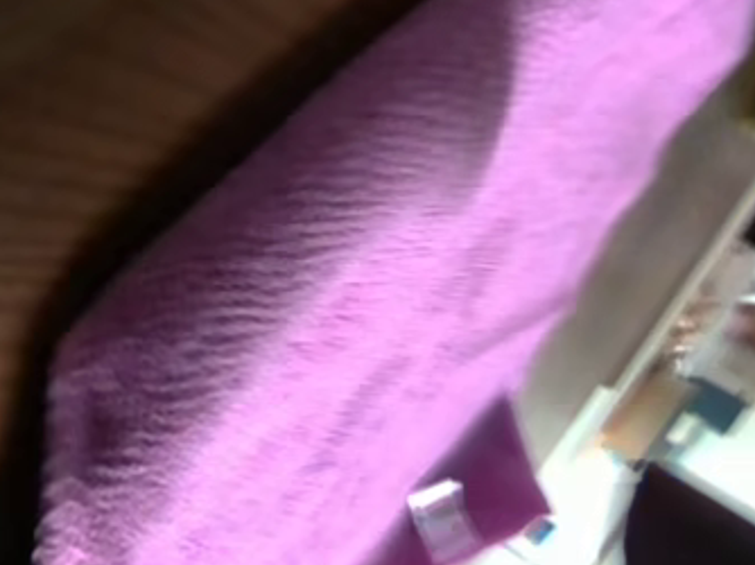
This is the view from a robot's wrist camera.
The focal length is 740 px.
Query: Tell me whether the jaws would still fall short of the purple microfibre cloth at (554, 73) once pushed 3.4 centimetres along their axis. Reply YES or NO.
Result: YES
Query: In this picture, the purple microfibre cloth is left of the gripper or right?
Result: right
